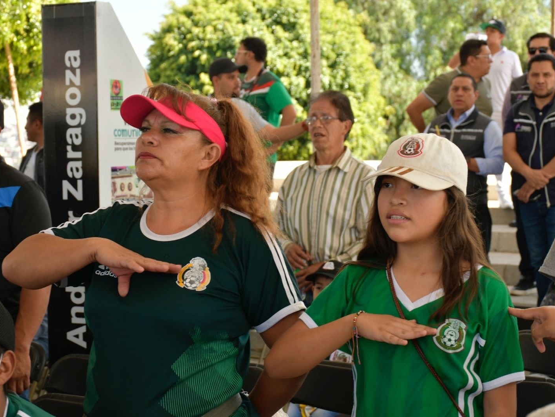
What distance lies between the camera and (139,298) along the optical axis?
6.99 ft

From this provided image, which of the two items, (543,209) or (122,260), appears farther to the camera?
(543,209)

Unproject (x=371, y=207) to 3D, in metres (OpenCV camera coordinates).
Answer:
(0.32, 0.00, 2.40)

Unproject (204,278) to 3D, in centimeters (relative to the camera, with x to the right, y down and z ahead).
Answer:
(-22, 21, 214)

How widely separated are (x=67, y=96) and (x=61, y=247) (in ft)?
7.27

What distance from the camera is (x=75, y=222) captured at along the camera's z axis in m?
2.40

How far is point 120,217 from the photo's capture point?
235 cm

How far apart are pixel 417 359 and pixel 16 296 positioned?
211 cm

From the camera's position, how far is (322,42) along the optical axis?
18.6 metres

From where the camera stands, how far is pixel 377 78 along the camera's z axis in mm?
20256

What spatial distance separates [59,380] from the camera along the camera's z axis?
3.19 metres

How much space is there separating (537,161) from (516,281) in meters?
1.41

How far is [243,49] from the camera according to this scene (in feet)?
21.4

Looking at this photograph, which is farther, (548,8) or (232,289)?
(548,8)

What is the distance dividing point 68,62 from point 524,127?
352 cm

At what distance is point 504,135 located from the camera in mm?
5750

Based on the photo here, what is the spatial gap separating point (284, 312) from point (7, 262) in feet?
2.97

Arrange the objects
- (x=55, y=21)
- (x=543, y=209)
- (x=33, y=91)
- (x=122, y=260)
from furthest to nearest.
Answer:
(x=33, y=91) → (x=543, y=209) → (x=55, y=21) → (x=122, y=260)

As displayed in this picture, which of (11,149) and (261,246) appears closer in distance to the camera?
(261,246)

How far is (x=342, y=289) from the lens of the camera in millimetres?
2207

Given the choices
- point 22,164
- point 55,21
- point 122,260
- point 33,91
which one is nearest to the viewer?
point 122,260

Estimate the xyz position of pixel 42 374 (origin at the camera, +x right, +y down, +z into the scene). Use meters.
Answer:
(-1.38, 0.98, 4.12)

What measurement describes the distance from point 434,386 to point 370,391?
0.64 ft
